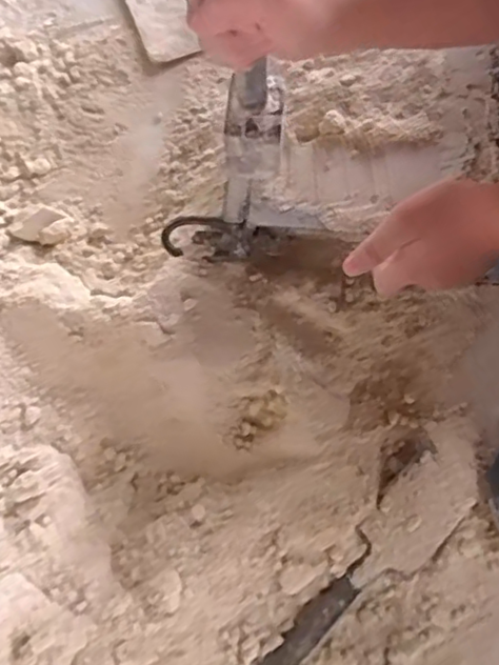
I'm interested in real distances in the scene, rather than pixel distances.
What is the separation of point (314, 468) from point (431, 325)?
167 millimetres

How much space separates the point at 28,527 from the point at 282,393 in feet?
0.700

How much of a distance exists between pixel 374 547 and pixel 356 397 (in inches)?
4.77

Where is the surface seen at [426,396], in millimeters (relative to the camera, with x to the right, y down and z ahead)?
(166, 56, 623)

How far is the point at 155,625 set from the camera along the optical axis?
0.570 meters

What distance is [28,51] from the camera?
28.32 inches

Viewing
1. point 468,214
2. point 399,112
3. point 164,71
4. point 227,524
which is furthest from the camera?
point 164,71

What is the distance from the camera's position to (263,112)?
1.463 feet

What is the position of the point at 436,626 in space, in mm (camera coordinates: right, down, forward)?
(159, 236, 598)

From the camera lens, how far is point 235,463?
61.3 cm

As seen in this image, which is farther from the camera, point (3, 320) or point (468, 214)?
point (3, 320)

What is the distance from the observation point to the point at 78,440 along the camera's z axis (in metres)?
0.616

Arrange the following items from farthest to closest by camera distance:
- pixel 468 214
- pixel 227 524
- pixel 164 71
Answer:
pixel 164 71 → pixel 227 524 → pixel 468 214

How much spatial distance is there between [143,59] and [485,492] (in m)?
0.554

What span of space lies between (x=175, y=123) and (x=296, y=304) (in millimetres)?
243

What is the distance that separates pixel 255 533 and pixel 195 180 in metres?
0.325

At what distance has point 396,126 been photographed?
1.715 feet

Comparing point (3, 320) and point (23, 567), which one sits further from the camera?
point (3, 320)

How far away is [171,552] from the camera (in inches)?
23.24

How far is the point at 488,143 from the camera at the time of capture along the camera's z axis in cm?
51.6

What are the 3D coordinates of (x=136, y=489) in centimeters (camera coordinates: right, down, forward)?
(-9.2, 12.7, 63.2)

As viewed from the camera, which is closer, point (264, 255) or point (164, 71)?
point (264, 255)

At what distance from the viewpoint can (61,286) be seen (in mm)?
630
